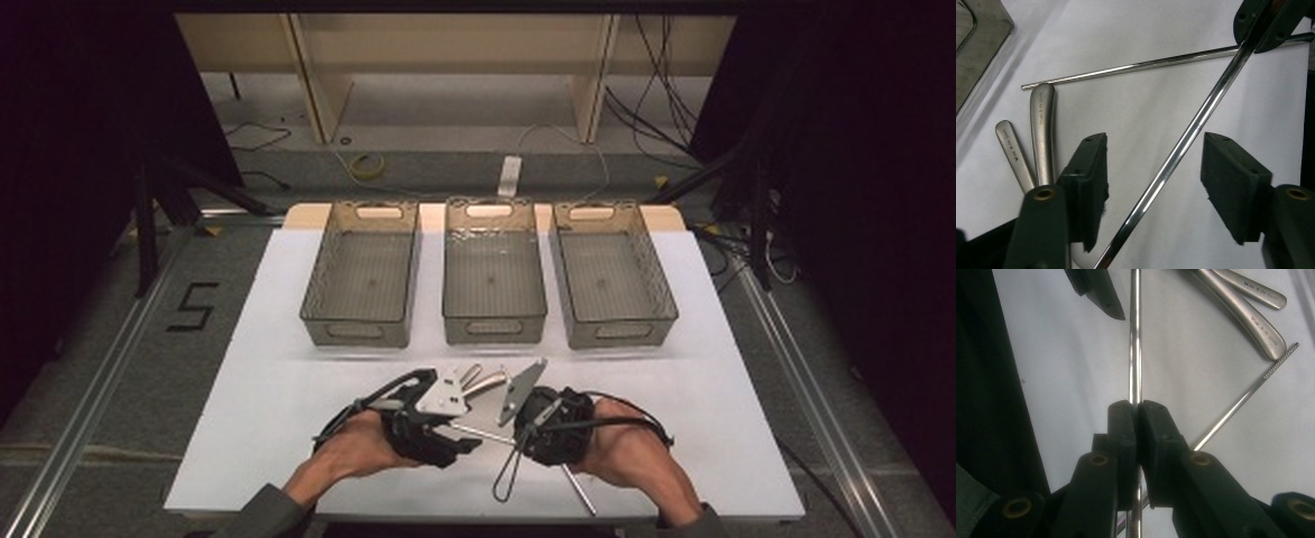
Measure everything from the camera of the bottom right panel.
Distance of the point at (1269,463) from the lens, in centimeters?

19.5 centimeters.

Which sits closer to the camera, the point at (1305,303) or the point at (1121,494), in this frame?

It's the point at (1121,494).

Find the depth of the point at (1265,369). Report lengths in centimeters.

Maybe 19.9 centimeters.

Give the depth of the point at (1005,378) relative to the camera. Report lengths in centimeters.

Depth: 19.3 centimeters.

